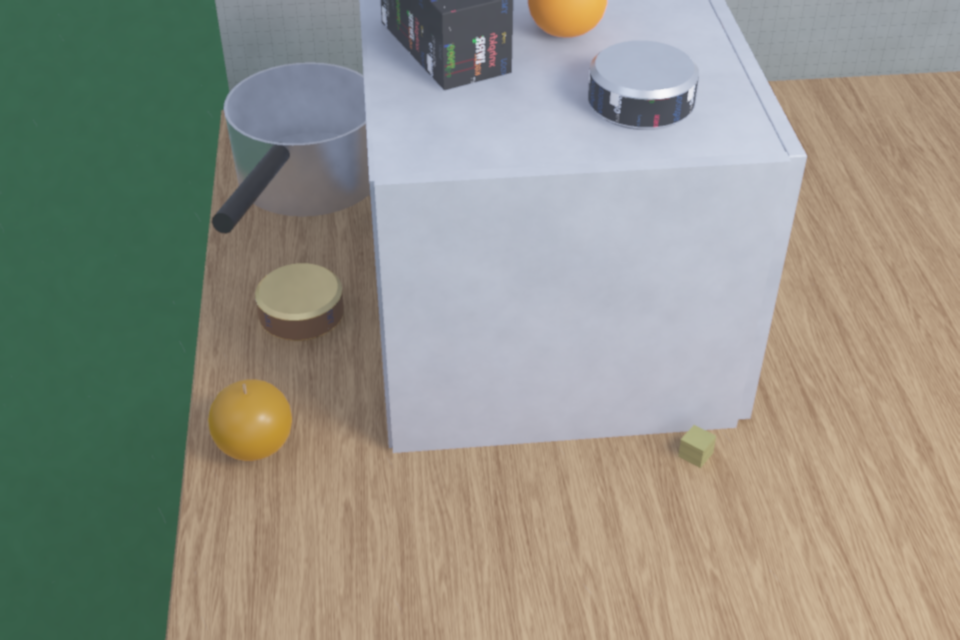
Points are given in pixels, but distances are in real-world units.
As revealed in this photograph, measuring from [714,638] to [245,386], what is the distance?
1.432 ft

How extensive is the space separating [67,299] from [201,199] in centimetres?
35.9

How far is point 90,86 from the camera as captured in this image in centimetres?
274.7

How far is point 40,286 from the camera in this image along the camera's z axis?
222.7cm

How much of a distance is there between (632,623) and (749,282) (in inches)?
11.33

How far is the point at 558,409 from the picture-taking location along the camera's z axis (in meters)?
1.06

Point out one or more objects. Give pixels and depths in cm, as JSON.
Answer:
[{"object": "block", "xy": [697, 446], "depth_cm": 105.7}]

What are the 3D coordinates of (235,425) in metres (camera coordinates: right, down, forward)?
(-0.207, 0.089, 1.030)

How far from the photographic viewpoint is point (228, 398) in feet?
3.42

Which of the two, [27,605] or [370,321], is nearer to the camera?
[370,321]

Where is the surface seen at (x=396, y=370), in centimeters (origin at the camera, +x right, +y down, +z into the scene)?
(-7.0, 4.2, 101.4)

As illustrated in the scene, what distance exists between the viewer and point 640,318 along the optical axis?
39.46 inches

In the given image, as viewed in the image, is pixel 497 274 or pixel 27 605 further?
pixel 27 605

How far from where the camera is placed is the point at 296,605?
961 millimetres

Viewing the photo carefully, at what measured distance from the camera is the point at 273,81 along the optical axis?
1400 mm

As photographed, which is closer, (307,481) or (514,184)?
(514,184)

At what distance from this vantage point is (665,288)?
983 millimetres

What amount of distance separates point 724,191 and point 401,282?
0.26m
